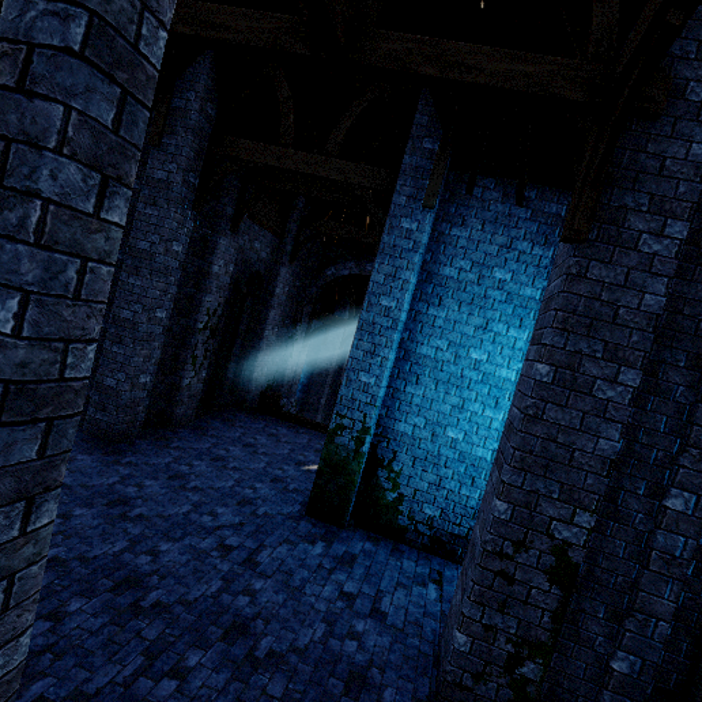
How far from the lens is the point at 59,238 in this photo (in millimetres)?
2045

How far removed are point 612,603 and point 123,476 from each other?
7.98 meters

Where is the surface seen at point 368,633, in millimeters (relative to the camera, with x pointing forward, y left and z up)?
(5629, -237, -3700)

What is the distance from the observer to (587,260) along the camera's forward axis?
4.40 metres

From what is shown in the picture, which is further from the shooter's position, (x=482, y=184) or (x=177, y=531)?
(x=482, y=184)

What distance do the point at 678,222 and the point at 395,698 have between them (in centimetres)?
585

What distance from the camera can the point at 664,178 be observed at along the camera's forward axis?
4228 millimetres

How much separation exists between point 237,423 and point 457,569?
790cm

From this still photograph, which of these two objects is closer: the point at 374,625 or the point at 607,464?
the point at 607,464

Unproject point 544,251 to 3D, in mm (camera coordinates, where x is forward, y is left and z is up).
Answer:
(7744, -3543, 1809)

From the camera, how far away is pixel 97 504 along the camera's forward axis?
280 inches

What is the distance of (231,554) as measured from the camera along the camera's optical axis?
6658 millimetres

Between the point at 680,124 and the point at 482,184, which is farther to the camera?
the point at 482,184

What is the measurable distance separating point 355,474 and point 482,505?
325 centimetres

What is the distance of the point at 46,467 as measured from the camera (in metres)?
2.31

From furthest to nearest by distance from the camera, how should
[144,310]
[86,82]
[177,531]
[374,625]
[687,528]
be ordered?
[144,310] > [177,531] > [374,625] > [687,528] > [86,82]

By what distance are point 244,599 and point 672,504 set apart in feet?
17.4

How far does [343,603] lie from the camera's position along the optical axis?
616 cm

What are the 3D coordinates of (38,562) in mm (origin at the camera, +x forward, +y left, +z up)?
(2423, 1664, -1138)

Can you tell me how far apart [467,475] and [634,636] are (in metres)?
3.64

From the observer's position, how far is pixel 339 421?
8350 mm

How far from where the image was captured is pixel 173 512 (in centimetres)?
743

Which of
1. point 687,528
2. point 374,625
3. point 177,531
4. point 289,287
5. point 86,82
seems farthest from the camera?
point 289,287
